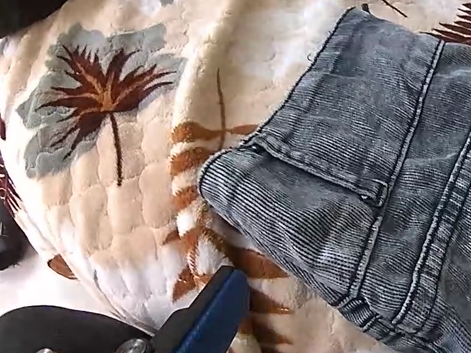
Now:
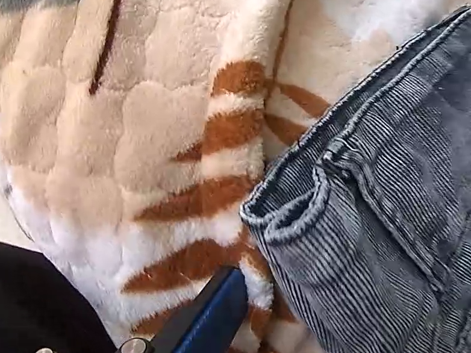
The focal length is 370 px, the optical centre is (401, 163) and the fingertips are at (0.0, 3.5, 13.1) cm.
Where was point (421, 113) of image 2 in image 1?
[321, 92]
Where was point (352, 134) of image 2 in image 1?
[264, 127]
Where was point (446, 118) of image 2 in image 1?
[343, 85]
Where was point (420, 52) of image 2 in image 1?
[314, 58]
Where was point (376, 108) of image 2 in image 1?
[284, 106]
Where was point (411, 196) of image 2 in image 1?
[324, 144]
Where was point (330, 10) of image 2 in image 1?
[249, 72]
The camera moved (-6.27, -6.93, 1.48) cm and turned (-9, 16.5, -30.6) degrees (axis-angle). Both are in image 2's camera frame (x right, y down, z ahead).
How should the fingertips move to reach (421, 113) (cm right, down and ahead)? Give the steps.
Same point in image 1: (321, 92)
Lens distortion: small
With the camera's turn undone = (321, 92) rotated by (9, -16.5, 30.6) degrees = (270, -45)
Disparity in y = -45 - 113 = -158 px
Pixels from centre = -45 - 163 = -208 px
Depth = (focal length × move down - pixels from centre × move ahead) / disparity = (370 × (-6.93) - (-208) × 1.48) / (-158) = (-2564.1 - (-307.84)) / (-158) = -2256.26 / (-158) = 14.3 cm
Right of the camera = (x - centre x) × depth / focal length = (421 - 401) × 14.3 / 370 = 0.8 cm
Down from the camera = (y - centre y) × depth / focal length = (113 - 163) × 14.3 / 370 = -1.9 cm
From the fingertips = (right, down, depth) - fingertips = (0.8, -1.9, 14.3) - (0.0, 3.5, 13.1) = (0.8, -5.4, 1.2) cm
Between the fingers? no
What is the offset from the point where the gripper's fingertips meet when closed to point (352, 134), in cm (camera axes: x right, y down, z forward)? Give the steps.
Same point in image 1: (264, 127)
Lens distortion: small
With the camera's turn undone = (264, 127) rotated by (9, -16.5, 30.6) degrees = (185, -52)
Disparity in y = -52 - 134 = -186 px
Pixels from centre = -52 - 163 = -215 px
Depth = (focal length × move down - pixels from centre × move ahead) / disparity = (370 × (-6.93) - (-215) × 1.48) / (-186) = (-2564.1 - (-318.2)) / (-186) = -2245.9 / (-186) = 12.1 cm
Right of the camera = (x - centre x) × depth / focal length = (352 - 401) × 12.1 / 370 = -1.6 cm
Down from the camera = (y - centre y) × depth / focal length = (134 - 163) × 12.1 / 370 = -0.9 cm
From the fingertips = (right, down, depth) - fingertips = (-1.6, -0.9, 12.1) - (0.0, 3.5, 13.1) = (-1.6, -4.4, -1.0) cm
Between the fingers? no
